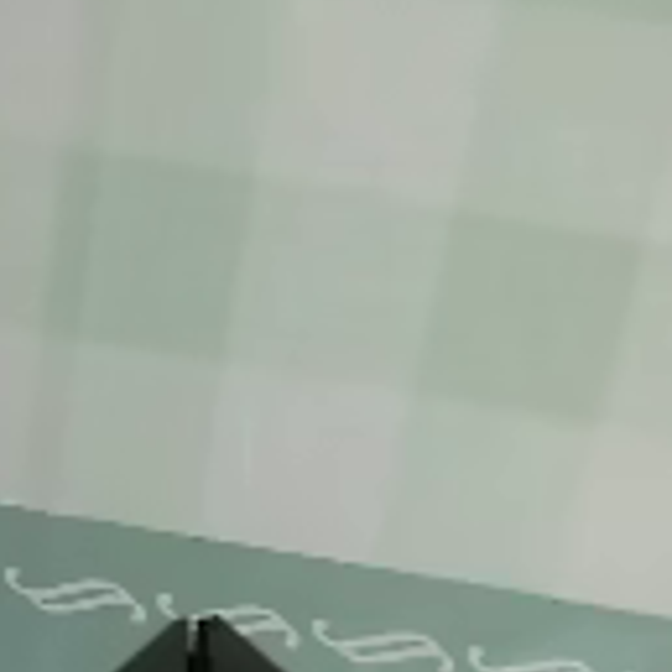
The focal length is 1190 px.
dist pixel column 2, row 106 to pixel column 54, row 606 (inches)?
5
I wonder if pixel column 153, row 533 is further away from the camera than pixel column 252, row 658. Yes or no?
yes
Pixel column 158, row 59 closer than 6 in to the lens? Yes or no?
no
Distance of pixel column 169, row 408 from camera < 6.8 in? Yes or no?
no
